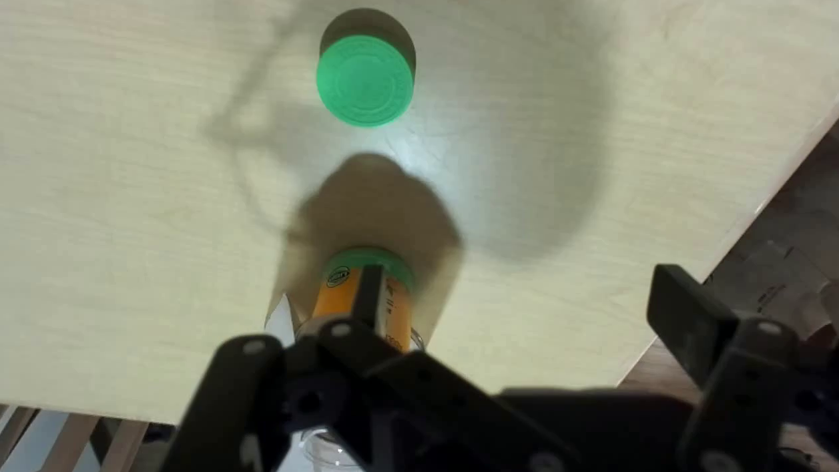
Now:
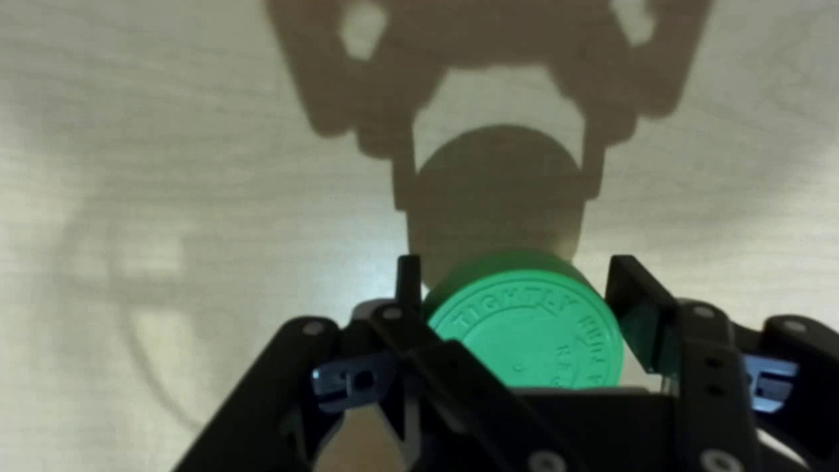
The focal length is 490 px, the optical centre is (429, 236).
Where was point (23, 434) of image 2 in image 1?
[158, 170]
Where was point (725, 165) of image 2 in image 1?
[532, 66]
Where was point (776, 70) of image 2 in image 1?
[558, 17]
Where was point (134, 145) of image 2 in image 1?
[222, 21]
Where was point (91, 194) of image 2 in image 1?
[199, 44]
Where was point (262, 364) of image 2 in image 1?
on the gripper
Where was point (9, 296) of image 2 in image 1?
[155, 94]
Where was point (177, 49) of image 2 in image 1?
out of view
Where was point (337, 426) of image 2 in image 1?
on the gripper
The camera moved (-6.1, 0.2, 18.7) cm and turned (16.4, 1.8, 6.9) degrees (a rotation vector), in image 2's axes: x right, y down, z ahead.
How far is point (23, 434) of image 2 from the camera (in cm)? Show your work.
Same point in image 1: (158, 170)
Lens distortion: small
Corrected for the turn = (158, 170) rotated by (-16.4, -1.8, -6.9) degrees = (136, 346)
Disparity in x = 136 - 23 = 113 px
Pixels from centre = 136 - 429 = -293 px
Depth = (focal length * move right - pixels from centre * move ahead) / disparity = (490 * (-6.1) - (-293) * 18.7) / 113 = (-2989 - (-5479.1)) / 113 = 2490.1 / 113 = 22.0 cm
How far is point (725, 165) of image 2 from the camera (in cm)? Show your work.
Same point in image 1: (532, 66)
Lens distortion: small
Corrected for the turn = (532, 66) rotated by (-16.4, -1.8, -6.9) degrees = (499, 203)
Disparity in x = 499 - 725 = -226 px
Pixels from centre = 499 - 429 = 70 px
Depth = (focal length * move right - pixels from centre * move ahead) / disparity = (490 * (-6.1) - 70 * 18.7) / (-226) = (-2989 - 1309) / (-226) = -4298 / (-226) = 19.0 cm
